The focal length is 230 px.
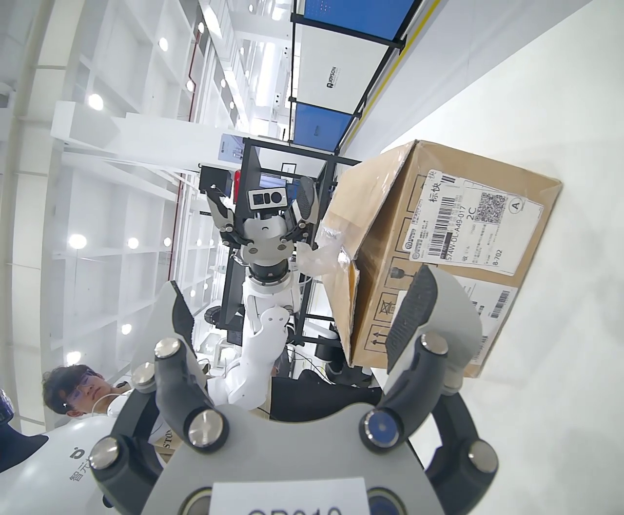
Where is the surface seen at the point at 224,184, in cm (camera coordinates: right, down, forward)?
(-136.3, -114.0, 382.5)

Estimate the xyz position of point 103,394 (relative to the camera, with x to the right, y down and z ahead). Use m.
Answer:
(-0.796, 0.543, 0.870)

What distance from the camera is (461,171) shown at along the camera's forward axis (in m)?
0.214

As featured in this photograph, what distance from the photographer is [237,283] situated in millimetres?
1032

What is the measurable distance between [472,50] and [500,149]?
4.438 feet

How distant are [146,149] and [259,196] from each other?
4.371 m

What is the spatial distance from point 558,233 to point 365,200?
7.56 inches

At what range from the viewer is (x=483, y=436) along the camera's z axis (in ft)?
0.841

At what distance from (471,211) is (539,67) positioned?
0.694 ft

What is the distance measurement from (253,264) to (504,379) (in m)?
0.336

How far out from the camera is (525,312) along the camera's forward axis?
0.237 meters

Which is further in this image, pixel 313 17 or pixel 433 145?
pixel 313 17

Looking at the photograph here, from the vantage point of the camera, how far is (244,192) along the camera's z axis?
0.920m

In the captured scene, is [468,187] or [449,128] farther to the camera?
[449,128]

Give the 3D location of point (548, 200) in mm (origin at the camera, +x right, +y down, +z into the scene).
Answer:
(240, -54, 220)

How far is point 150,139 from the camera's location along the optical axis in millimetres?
3591

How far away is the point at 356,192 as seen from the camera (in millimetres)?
325

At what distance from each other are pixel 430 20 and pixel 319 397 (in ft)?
8.127

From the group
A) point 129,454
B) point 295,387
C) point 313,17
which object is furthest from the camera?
point 313,17

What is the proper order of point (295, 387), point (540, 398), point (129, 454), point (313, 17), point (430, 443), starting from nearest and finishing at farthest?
1. point (129, 454)
2. point (540, 398)
3. point (430, 443)
4. point (295, 387)
5. point (313, 17)

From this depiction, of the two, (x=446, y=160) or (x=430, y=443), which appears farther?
(x=430, y=443)

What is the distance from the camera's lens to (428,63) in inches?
59.29

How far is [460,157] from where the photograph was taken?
211 mm
